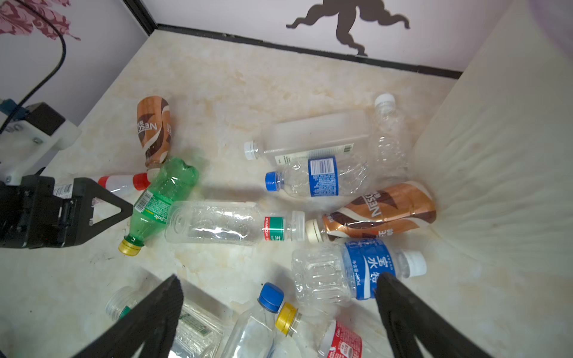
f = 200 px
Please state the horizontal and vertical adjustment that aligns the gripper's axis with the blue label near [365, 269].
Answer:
103 millimeters right / 113 millimeters down
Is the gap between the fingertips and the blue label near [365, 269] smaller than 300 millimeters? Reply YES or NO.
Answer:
YES
